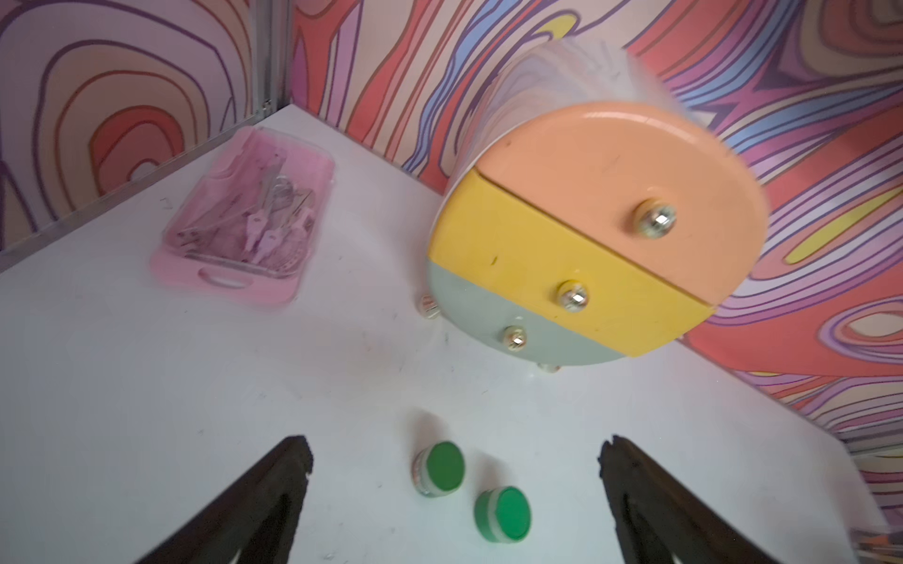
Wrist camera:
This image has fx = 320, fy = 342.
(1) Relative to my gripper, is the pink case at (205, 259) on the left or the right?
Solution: Left.
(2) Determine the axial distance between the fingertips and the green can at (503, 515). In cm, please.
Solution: Approximately 7.2 cm.
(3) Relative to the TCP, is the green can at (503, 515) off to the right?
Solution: Yep.
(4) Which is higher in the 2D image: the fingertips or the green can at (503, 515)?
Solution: The fingertips.
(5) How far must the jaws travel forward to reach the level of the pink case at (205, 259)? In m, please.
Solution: Approximately 0.176 m.
